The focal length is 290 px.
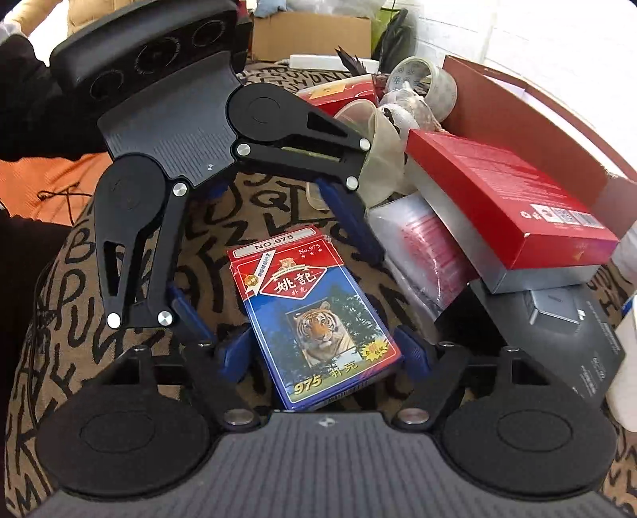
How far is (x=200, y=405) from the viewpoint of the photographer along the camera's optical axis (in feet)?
0.204

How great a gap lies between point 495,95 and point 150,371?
14.07 inches

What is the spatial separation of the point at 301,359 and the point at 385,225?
4.48 inches

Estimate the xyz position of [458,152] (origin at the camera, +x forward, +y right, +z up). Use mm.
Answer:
(165, 82, 66)

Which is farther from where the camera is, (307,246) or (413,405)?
(307,246)

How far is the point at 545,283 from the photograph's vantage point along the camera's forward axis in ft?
0.408

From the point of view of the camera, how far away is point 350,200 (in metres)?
0.176

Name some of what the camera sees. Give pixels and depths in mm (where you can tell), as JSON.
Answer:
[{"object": "dark red container", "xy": [518, 108], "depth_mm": 220}, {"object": "black box", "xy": [557, 331], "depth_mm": 115}, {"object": "pink plastic packet", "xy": [422, 255], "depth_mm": 172}, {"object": "clear cup", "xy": [378, 148]}, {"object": "tape roll", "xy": [434, 85], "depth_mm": 283}]

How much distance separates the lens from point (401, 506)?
0.112 feet

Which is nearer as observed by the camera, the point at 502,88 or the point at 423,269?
the point at 423,269

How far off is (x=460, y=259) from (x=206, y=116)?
0.168m

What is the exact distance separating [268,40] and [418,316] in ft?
2.485

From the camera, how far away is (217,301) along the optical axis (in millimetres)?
164

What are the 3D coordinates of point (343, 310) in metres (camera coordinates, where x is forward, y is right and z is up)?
(0.120, 0.007, -0.021)

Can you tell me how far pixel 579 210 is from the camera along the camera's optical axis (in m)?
0.139

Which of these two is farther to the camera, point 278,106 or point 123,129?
point 278,106

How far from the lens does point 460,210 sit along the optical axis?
5.77 inches

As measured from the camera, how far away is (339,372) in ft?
0.342
